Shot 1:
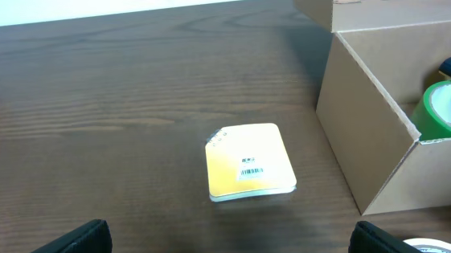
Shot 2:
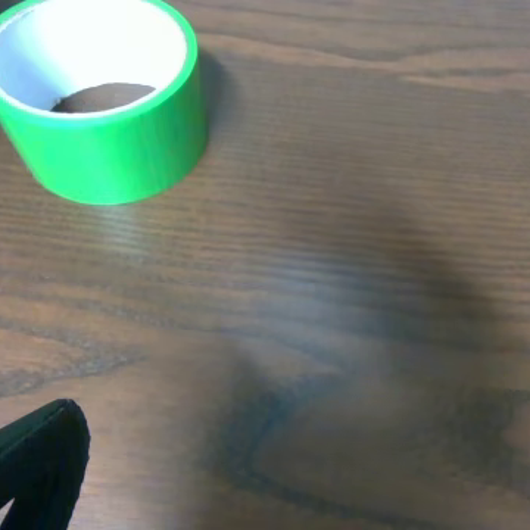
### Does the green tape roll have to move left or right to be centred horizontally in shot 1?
left

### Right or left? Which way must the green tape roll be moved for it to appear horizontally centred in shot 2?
right

